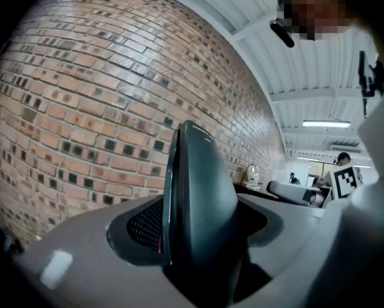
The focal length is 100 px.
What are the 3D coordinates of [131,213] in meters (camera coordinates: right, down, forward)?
(-0.044, 0.043, 0.058)

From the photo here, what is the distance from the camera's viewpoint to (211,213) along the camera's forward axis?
0.069 m

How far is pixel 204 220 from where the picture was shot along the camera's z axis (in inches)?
2.49

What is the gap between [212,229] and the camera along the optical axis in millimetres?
62

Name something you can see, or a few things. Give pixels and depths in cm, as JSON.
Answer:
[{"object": "telephone", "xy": [198, 199], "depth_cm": 7.1}]

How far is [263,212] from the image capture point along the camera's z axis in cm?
5.7

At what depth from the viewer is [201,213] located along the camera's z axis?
0.066 meters

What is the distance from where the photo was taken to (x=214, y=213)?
2.77 inches

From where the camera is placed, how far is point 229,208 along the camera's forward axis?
81 mm

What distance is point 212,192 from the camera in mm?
81
